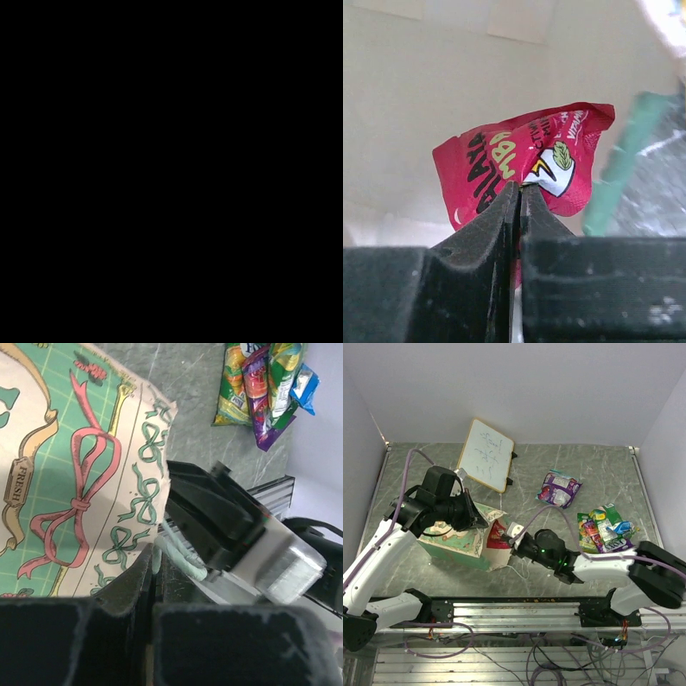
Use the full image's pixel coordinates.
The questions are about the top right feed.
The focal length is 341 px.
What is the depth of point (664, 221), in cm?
32.0
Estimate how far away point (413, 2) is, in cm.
34.6
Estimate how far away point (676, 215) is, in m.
0.328
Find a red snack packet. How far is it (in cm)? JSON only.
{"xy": [516, 156], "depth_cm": 15.1}
